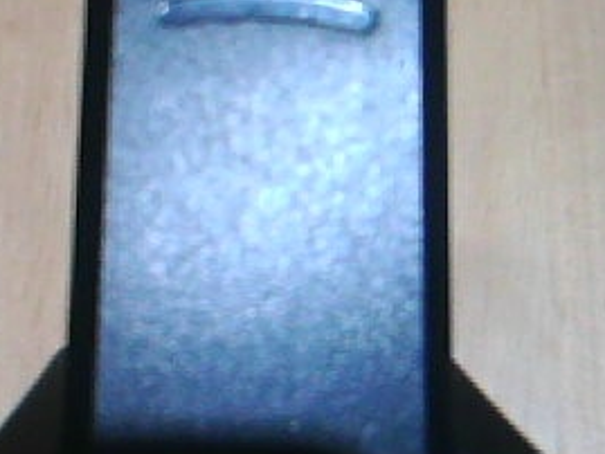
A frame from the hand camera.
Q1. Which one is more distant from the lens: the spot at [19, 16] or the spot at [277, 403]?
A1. The spot at [19, 16].

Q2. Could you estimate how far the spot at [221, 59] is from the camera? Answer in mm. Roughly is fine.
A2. 90 millimeters.

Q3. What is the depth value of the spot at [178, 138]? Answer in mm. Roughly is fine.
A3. 89 millimeters.

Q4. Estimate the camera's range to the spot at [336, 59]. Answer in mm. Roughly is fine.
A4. 91 millimeters.

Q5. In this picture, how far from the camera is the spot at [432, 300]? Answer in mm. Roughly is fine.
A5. 89 millimeters.

